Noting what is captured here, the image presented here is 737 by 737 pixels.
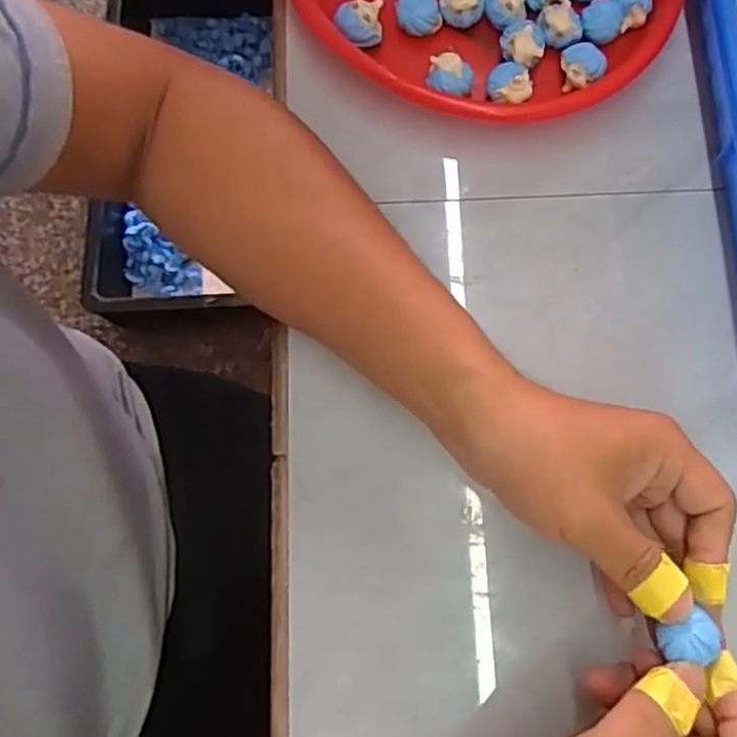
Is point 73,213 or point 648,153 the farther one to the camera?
point 73,213

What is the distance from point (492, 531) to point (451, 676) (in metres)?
0.07

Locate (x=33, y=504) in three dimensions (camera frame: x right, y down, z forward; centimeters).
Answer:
(-14.7, 5.9, 37.9)

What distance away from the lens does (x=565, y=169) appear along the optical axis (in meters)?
0.41

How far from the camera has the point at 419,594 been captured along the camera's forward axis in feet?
1.24

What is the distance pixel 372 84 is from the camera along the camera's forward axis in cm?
40.7

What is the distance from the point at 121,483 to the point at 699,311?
345 millimetres

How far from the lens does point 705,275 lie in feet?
1.28

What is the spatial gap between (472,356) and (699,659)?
162mm

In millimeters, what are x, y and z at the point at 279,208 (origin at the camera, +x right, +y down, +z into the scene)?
(-39, -80, 352)

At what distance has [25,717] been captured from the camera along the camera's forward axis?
0.40 meters

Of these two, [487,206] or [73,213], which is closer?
[487,206]

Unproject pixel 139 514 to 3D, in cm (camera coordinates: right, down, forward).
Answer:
(-12.3, 8.0, 45.5)

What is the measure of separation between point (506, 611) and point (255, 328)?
34.39 inches

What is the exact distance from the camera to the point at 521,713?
0.36 m

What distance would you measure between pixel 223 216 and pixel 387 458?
15.0 cm

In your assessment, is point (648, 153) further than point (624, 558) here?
Yes

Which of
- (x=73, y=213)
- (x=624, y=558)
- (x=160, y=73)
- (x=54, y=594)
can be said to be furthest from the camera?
(x=73, y=213)

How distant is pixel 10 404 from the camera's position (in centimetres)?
35.7

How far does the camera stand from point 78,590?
0.41 metres

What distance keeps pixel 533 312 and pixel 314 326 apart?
0.415 feet

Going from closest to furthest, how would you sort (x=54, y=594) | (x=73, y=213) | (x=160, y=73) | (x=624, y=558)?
(x=624, y=558)
(x=160, y=73)
(x=54, y=594)
(x=73, y=213)

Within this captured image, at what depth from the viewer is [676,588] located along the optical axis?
0.30 m
